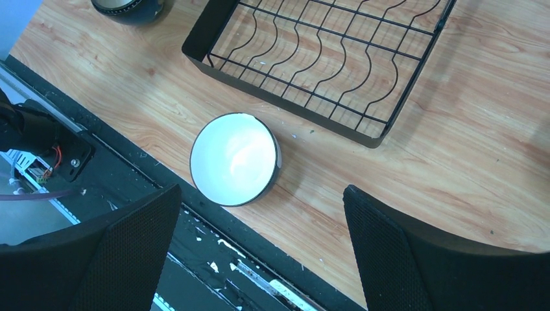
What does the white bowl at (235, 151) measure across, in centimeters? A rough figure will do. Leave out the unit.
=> 11
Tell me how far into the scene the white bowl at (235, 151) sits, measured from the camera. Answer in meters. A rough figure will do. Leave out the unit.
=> 0.37
